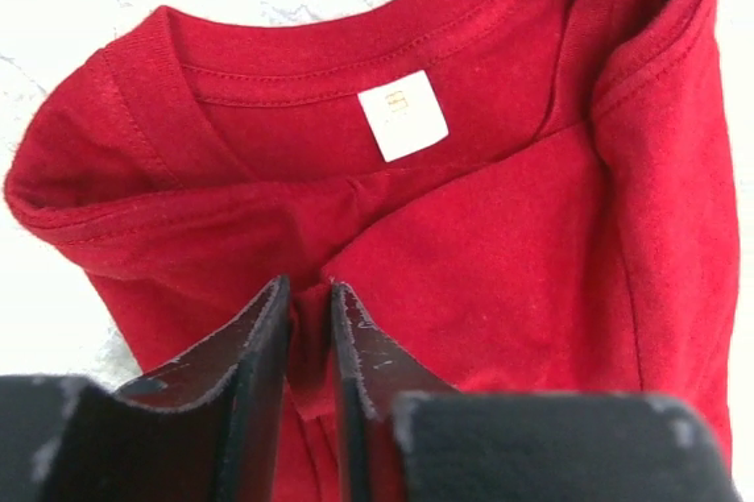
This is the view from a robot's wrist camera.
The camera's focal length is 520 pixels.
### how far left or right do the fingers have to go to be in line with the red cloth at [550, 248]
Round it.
Right: 0.09 metres

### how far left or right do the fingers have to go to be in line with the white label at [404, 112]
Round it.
Right: 0.03 metres

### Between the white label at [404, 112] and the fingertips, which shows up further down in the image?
The fingertips

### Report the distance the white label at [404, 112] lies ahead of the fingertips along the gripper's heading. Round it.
0.06 metres

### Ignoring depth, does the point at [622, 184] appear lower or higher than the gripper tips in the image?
Higher

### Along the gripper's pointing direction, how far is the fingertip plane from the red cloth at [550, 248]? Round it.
0.03 metres

